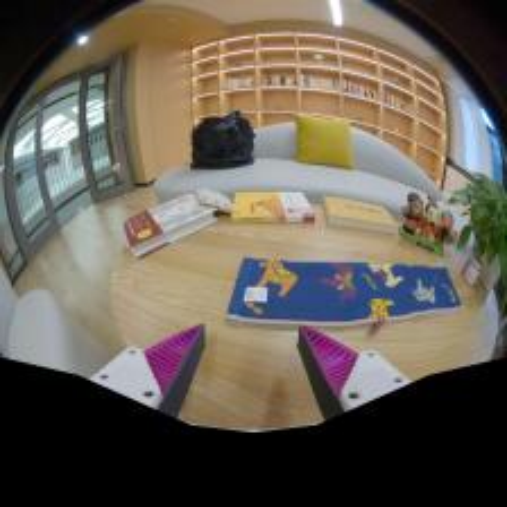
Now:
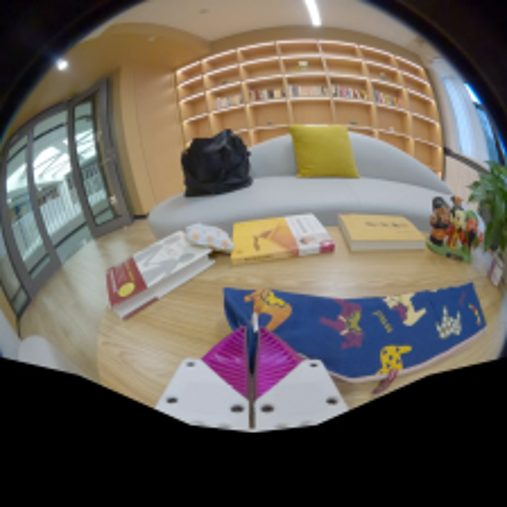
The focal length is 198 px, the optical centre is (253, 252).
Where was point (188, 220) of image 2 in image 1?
[194, 187]
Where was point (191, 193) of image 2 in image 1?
[196, 165]
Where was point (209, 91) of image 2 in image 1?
[222, 71]
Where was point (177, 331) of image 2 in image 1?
[185, 265]
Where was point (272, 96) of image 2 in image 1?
[284, 83]
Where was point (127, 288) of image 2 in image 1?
[145, 233]
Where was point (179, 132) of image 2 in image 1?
[189, 107]
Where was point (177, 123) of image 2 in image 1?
[188, 98]
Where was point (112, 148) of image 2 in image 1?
[121, 117]
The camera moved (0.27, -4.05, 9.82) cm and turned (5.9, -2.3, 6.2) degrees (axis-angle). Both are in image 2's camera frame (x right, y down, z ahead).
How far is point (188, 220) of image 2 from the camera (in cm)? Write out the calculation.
In image 1: (194, 187)
Lens distortion: too large to triangulate
Depth ~ 80.8 cm
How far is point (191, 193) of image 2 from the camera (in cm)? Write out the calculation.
In image 1: (196, 165)
Lens distortion: too large to triangulate
Depth ~ 101.3 cm
